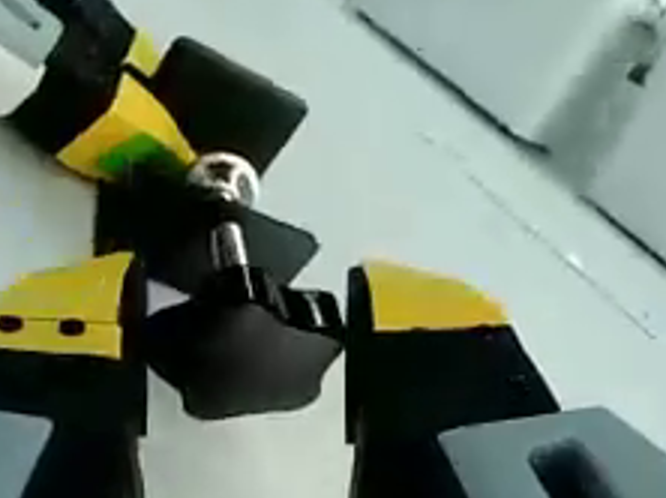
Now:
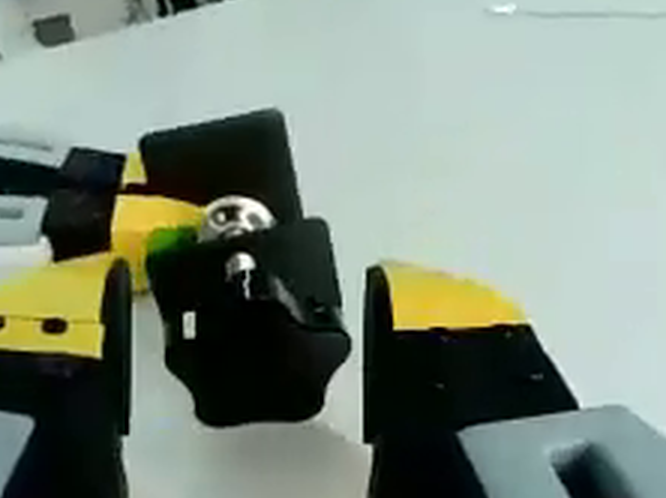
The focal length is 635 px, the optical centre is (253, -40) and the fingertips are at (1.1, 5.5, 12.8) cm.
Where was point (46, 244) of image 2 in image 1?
[41, 74]
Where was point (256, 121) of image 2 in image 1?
[288, 102]
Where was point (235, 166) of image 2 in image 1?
[242, 125]
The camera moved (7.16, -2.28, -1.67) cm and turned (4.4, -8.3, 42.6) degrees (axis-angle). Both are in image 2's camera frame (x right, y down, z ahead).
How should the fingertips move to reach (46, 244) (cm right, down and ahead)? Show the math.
In image 1: (41, 74)
Lens distortion: too large to triangulate
Estimated depth: about 16.6 cm
Right of the camera: about -6.1 cm
Down from the camera: about 8.3 cm
Offset = (right, down, depth) - fingertips = (-6.1, 8.3, 16.6) - (1.1, 5.5, 12.8) = (-7.2, 2.8, 3.8) cm
Would closing now pinch that exact spot? no
